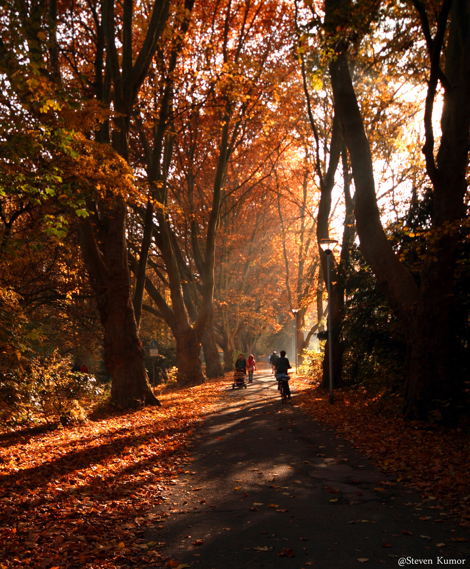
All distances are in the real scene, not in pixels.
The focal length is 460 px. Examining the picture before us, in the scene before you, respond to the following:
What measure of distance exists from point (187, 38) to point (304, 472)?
15616 mm

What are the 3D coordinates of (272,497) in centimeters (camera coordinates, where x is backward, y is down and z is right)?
(-557, 256, 46)

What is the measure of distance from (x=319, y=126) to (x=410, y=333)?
41.0 ft

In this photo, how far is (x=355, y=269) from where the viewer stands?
617 inches

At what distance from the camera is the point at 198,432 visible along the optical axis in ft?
34.7

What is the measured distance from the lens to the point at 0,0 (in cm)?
697

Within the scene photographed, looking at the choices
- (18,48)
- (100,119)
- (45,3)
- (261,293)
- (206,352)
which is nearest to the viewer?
(18,48)

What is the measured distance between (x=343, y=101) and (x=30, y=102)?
22.1ft

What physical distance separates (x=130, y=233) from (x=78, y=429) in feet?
43.6

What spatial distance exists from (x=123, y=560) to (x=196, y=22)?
18501mm

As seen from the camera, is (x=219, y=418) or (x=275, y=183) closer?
(x=219, y=418)

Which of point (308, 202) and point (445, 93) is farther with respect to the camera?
point (308, 202)

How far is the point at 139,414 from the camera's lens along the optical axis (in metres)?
12.8

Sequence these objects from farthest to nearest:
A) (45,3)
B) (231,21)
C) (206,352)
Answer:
(206,352) → (231,21) → (45,3)

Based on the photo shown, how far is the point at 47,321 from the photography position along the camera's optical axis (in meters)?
24.7

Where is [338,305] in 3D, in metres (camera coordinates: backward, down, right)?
(-16.39, 0.74, 3.65)

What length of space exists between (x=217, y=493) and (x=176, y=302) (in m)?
16.3

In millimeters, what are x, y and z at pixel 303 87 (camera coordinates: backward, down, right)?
(-18484, -7851, 2732)

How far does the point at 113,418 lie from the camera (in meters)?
12.4

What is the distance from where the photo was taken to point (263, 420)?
39.3ft

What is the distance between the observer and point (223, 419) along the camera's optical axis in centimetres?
1238

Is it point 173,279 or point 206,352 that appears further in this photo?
point 206,352

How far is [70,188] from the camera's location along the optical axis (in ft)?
25.2
